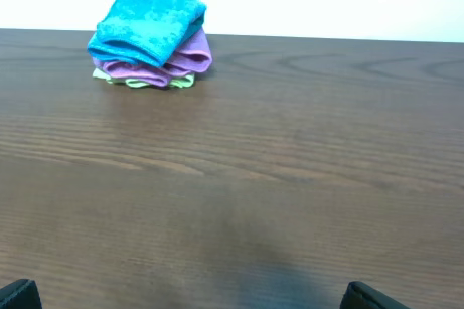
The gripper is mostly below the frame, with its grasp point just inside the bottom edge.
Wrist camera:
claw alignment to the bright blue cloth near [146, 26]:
2 inches left, 3 inches up.
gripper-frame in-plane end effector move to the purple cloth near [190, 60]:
0 inches right, 1 inch up.
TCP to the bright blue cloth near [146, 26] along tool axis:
14 inches.
